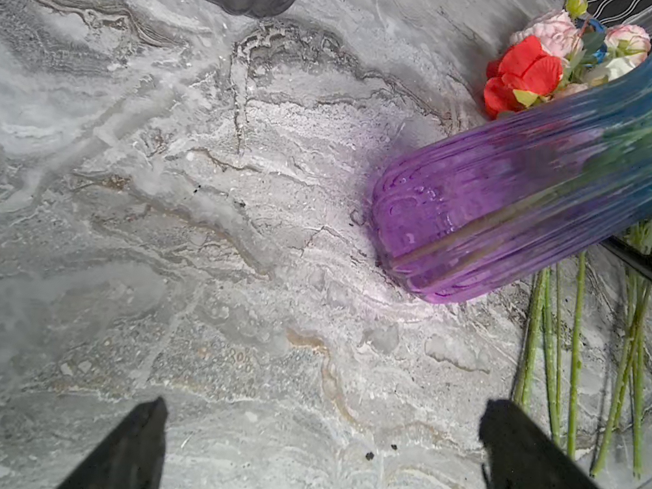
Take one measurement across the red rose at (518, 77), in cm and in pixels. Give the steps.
Physical size ≈ 7.6 cm
Opposite edges: (485, 100), (552, 55)
Apparent size = √((552 − 485)² + (100 − 55)²) = 81 px
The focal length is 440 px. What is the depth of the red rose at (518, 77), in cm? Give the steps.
Distance from the camera = focal length × physical size ÷ apparent size = 440 × 7.6 ÷ 81 = 41.3 cm
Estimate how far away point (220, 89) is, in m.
0.288
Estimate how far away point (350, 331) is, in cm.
27.8
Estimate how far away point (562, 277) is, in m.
0.436
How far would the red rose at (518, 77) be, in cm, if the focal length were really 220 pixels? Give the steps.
Distance from the camera = focal length × physical size ÷ apparent size = 220 × 7.6 ÷ 81 = 20.6 cm
